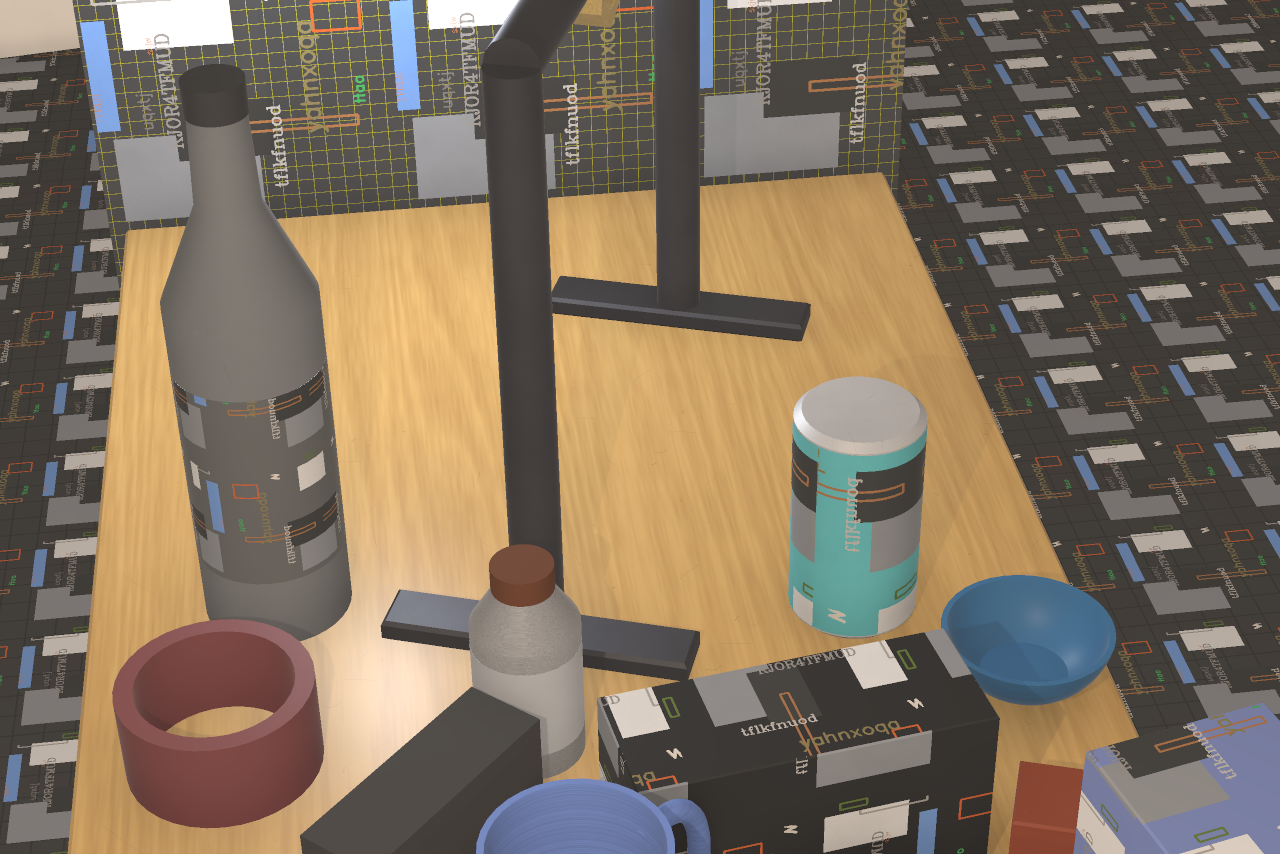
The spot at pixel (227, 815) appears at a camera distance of one hundred ten centimetres.
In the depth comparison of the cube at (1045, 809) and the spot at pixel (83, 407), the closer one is the cube at (1045, 809).
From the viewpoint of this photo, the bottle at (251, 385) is one hundred twelve centimetres away.
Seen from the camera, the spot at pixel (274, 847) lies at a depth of one hundred nine centimetres.
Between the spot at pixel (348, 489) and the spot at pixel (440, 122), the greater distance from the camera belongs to the spot at pixel (440, 122).
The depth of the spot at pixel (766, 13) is one hundred fifty-four centimetres.
